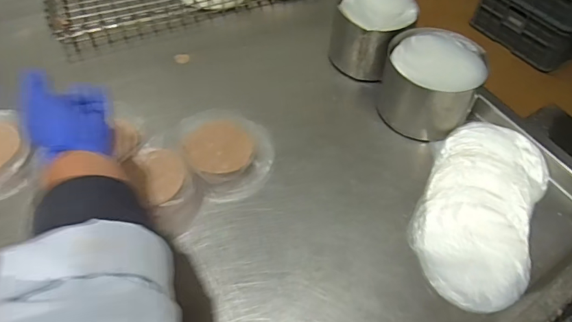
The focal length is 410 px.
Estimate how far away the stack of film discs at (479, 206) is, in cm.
52.4
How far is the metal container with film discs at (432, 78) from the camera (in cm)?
61.6
